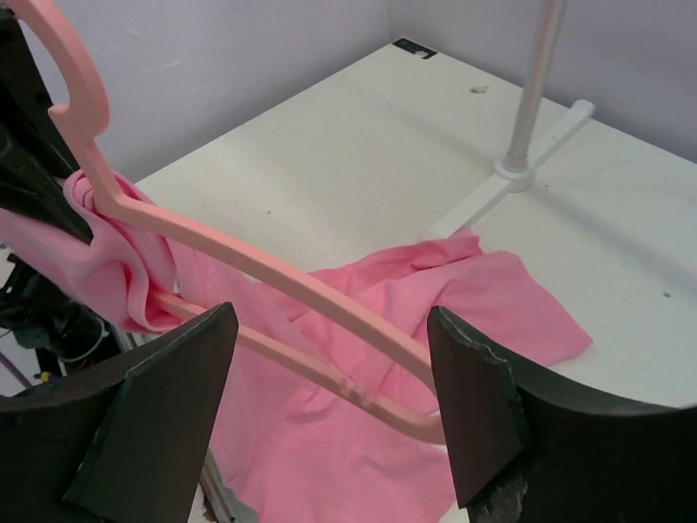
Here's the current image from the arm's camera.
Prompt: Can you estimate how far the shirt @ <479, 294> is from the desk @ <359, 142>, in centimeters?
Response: 37 centimeters

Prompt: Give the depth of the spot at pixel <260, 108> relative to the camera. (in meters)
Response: 0.86 meters

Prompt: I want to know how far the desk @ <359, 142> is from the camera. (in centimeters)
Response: 73 centimeters

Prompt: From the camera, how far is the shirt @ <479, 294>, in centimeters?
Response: 49 centimeters

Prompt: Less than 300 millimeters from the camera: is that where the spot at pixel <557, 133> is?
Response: No

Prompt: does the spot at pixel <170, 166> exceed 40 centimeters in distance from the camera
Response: Yes

